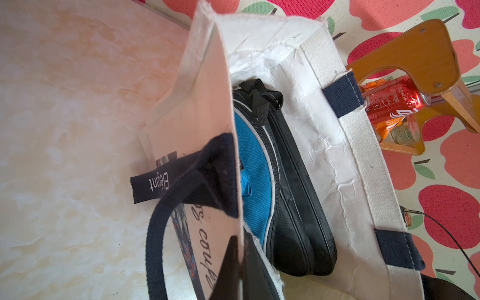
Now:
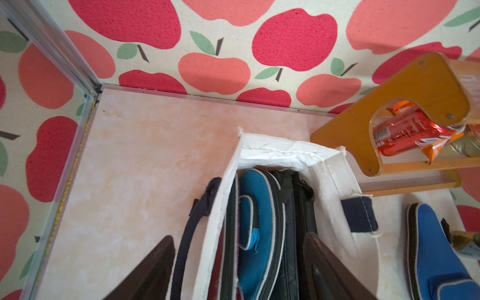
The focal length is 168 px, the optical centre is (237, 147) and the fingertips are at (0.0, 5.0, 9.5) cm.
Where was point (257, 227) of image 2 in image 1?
[243, 167]
